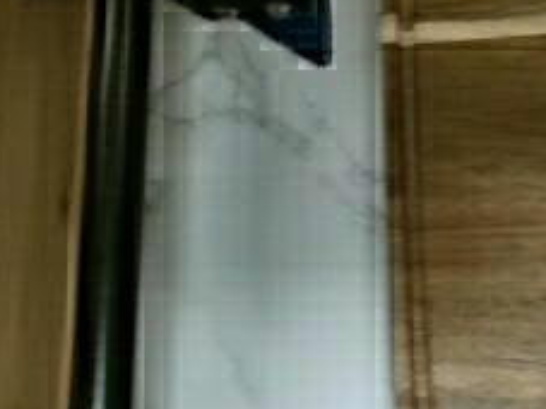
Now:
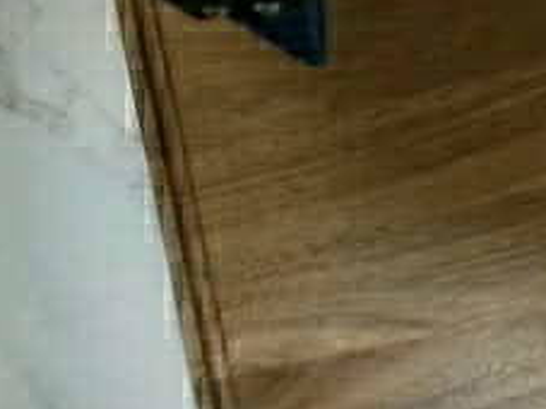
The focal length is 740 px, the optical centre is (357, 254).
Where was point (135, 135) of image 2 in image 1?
[372, 172]
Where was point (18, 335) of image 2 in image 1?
[227, 323]
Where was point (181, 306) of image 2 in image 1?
[395, 325]
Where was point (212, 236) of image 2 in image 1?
[433, 271]
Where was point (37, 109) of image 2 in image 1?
[284, 131]
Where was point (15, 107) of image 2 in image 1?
[265, 125]
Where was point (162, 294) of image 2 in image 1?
[369, 314]
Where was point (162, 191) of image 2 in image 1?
[394, 223]
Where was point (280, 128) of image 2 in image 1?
[512, 192]
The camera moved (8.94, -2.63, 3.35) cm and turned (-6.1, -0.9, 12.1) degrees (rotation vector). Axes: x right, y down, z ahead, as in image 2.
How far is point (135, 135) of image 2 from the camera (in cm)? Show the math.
Match in image 1: (372, 172)
Lens distortion: small
Without the rotation = (372, 172) rotated by (6.1, 0.9, -12.1) degrees = (358, 89)
Shift in x = 358 − 135 = 223 px
Pixels from centre = 358 − 357 = 1 px
Depth = (focal length × move right − pixels from centre × move ahead) ÷ shift = (740 × 8.94 − 1 × 3.35) ÷ 223 = (6615.6 − 3.35) ÷ 223 = 6612.25 ÷ 223 = 29.7 cm
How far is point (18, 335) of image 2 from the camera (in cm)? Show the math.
Match in image 1: (227, 323)
Lens distortion: small
Without the rotation = (227, 323) rotated by (6.1, 0.9, -12.1) degrees = (249, 269)
Shift in x = 249 − 18 = 231 px
Pixels from centre = 249 − 357 = -108 px
Depth = (focal length × move right − pixels from centre × move ahead) ÷ shift = (740 × 8.94 − (-108) × 3.35) ÷ 231 = (6615.6 − (-361.8)) ÷ 231 = 6977.4 ÷ 231 = 30.2 cm
